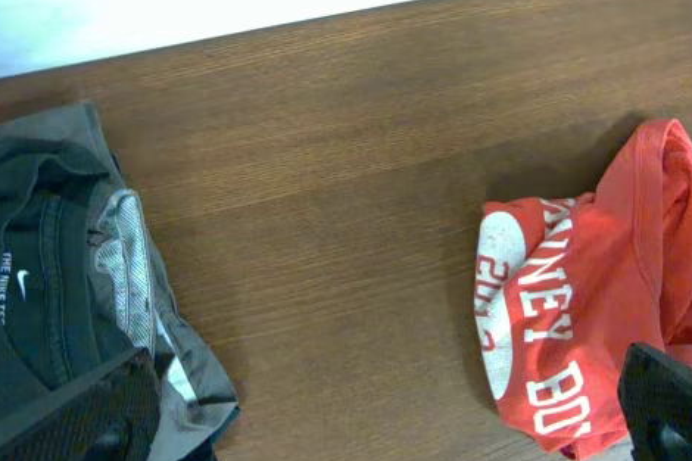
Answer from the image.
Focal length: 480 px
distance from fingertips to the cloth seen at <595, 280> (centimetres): 31.2
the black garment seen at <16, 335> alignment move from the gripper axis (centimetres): left: 22.5, down: 12.4
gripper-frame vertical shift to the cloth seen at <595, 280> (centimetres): down: 14.2
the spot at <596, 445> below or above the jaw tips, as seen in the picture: below
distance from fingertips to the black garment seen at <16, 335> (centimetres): 29.7
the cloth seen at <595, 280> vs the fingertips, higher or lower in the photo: higher
